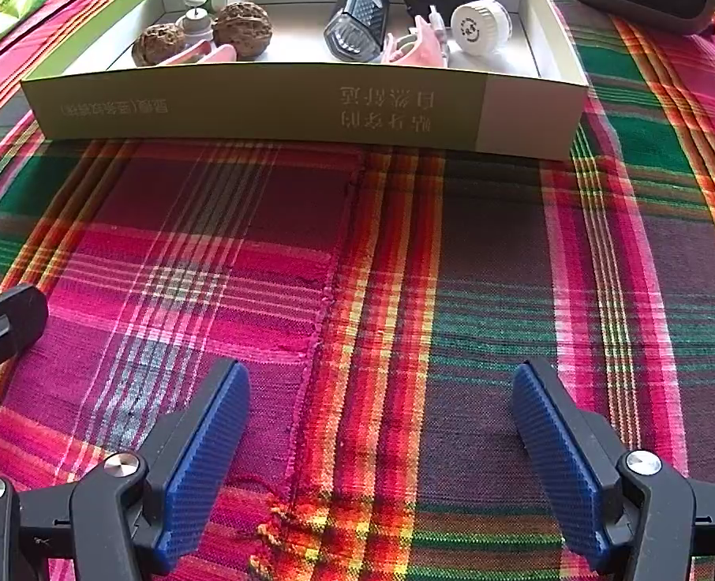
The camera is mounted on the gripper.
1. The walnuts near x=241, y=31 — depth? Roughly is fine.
20cm.
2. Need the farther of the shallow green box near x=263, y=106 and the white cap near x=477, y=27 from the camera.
The white cap.
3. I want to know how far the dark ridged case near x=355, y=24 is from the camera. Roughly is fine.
20cm.
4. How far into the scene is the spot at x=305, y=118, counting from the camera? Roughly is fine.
17cm.
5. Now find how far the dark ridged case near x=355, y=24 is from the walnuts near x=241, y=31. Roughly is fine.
6cm.
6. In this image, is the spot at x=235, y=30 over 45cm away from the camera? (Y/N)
N.
